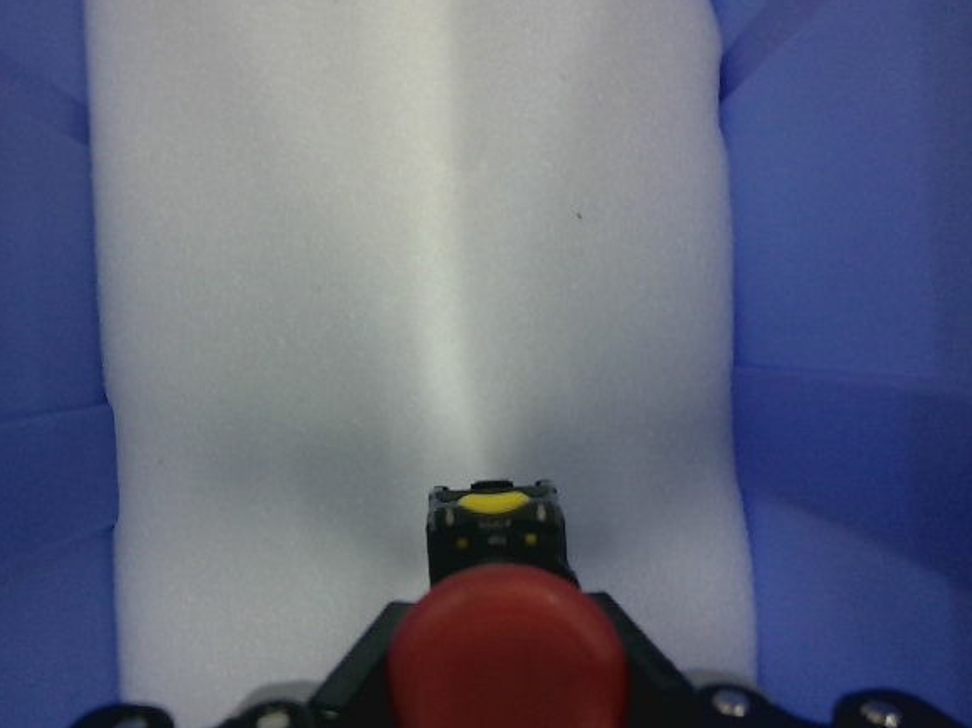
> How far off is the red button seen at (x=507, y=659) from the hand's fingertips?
1.7 inches.
